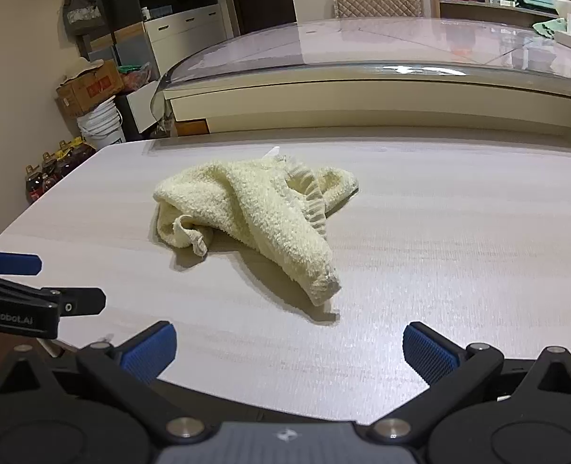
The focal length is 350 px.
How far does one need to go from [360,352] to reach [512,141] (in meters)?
0.373

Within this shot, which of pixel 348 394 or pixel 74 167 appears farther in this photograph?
pixel 74 167

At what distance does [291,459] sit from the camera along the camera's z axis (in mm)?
48

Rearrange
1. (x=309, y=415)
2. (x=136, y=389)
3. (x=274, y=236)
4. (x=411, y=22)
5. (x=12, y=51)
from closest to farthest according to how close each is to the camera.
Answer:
(x=136, y=389), (x=309, y=415), (x=274, y=236), (x=411, y=22), (x=12, y=51)

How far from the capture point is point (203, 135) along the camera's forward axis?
56.1 centimetres

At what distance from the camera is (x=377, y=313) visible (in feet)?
0.746

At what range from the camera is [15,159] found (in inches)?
66.76

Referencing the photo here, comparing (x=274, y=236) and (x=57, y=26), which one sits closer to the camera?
(x=274, y=236)

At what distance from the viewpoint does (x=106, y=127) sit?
2.066 m

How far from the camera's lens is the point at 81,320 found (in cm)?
26.5

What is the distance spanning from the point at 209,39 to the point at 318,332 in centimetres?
334.7

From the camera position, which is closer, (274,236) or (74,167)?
(274,236)

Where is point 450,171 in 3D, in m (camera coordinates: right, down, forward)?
(0.179, -0.067, 0.352)

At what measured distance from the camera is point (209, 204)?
307mm

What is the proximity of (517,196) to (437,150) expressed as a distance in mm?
124

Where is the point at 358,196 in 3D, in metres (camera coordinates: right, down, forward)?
(0.072, -0.035, 0.340)

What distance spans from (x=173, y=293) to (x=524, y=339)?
0.870 ft

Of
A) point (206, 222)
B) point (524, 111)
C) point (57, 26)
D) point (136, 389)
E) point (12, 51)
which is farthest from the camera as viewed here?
point (57, 26)

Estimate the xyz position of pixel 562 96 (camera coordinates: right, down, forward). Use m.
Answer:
(0.365, -0.184, 0.335)

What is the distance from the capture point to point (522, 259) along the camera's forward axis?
23.6 cm

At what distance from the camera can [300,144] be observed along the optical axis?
18.17 inches

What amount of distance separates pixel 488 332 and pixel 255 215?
189 mm

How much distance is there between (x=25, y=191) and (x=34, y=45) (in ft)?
3.248
